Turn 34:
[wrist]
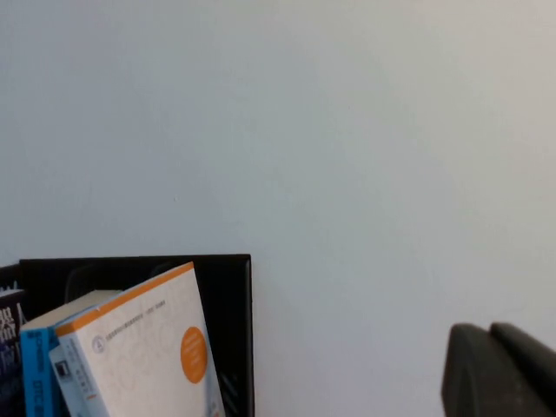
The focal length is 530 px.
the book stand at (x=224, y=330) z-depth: 56.8 centimetres
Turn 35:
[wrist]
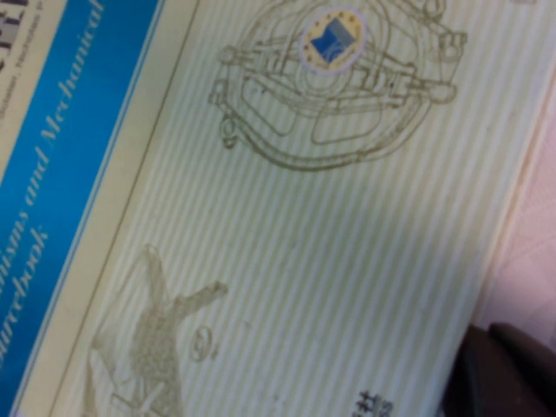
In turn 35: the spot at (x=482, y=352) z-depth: 9.9 centimetres
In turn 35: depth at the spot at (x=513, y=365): 9.5 centimetres
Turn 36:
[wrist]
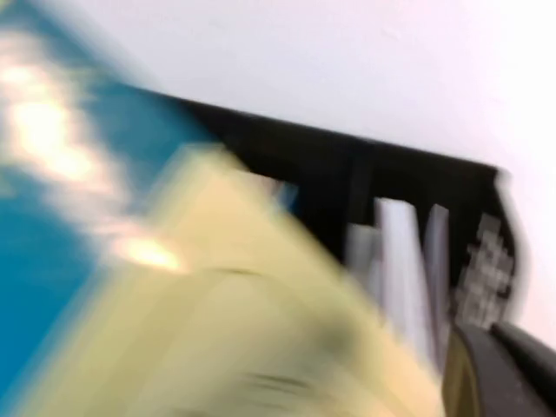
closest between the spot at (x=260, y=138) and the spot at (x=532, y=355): the spot at (x=532, y=355)
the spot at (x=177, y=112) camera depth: 38.3 centimetres
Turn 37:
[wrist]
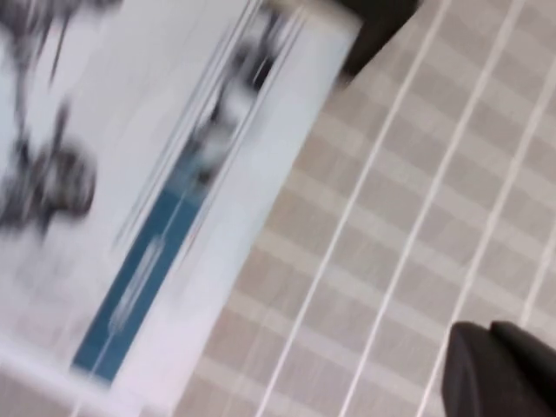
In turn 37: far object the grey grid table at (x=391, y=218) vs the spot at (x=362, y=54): the grey grid table at (x=391, y=218)
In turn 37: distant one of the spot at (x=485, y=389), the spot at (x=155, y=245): the spot at (x=155, y=245)
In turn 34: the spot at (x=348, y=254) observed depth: 58.1 centimetres
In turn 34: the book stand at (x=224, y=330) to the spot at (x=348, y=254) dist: 15.9 centimetres
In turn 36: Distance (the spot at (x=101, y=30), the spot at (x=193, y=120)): 9.4 centimetres
